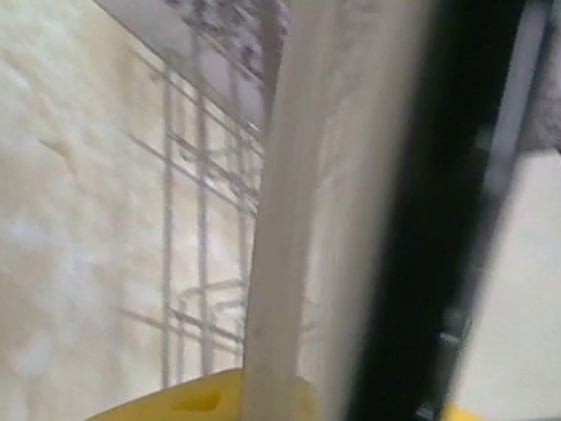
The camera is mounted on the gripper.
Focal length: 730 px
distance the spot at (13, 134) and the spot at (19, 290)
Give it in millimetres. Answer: 76 millimetres
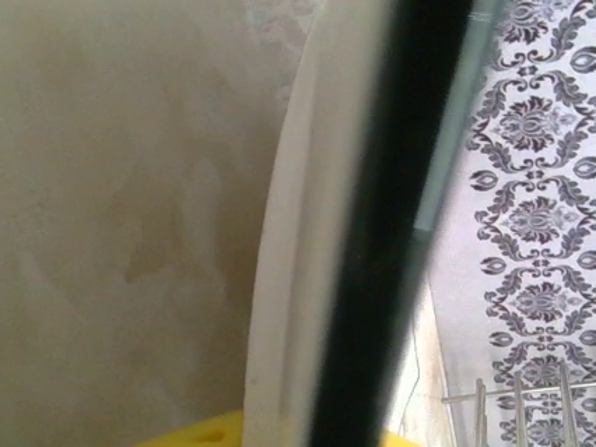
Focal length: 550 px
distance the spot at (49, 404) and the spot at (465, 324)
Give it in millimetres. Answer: 335 millimetres
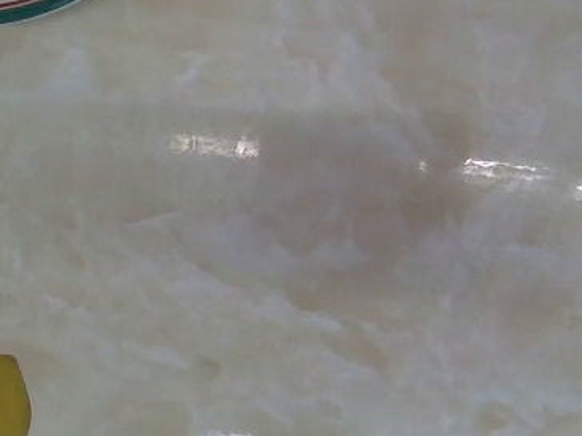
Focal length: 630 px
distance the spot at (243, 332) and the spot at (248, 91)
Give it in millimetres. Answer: 101 millimetres
